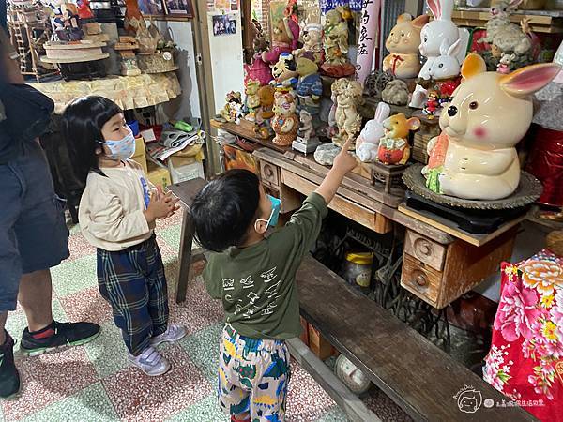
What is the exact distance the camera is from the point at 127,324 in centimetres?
177

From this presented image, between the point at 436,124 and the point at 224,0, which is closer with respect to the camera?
the point at 436,124

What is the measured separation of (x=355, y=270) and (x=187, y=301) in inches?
35.8

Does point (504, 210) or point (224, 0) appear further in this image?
point (224, 0)

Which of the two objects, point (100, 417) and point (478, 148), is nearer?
point (478, 148)

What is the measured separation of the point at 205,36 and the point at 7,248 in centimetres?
234

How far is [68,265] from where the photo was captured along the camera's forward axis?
2697 millimetres

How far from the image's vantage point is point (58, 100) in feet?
9.53

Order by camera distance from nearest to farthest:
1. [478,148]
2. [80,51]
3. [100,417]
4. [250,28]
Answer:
[478,148], [100,417], [80,51], [250,28]

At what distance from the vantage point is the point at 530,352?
1201 mm

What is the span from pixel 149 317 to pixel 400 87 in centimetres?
134

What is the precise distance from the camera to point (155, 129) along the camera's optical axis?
11.9 feet

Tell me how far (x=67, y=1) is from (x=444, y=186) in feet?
8.90

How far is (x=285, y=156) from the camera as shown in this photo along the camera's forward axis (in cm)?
181

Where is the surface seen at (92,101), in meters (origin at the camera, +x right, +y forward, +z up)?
(-0.64, 1.51, 0.37)

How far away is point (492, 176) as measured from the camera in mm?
1206

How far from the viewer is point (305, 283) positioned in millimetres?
1693

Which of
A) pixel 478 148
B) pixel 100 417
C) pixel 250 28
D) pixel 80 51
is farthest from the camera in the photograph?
pixel 250 28

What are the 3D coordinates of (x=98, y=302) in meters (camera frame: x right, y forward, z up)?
(-0.96, 2.34, -0.48)

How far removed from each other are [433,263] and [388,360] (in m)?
0.32

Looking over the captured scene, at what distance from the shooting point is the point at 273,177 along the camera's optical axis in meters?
1.93

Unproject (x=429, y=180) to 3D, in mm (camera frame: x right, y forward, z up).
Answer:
(435, 1305, 90)

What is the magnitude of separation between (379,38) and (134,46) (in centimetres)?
200
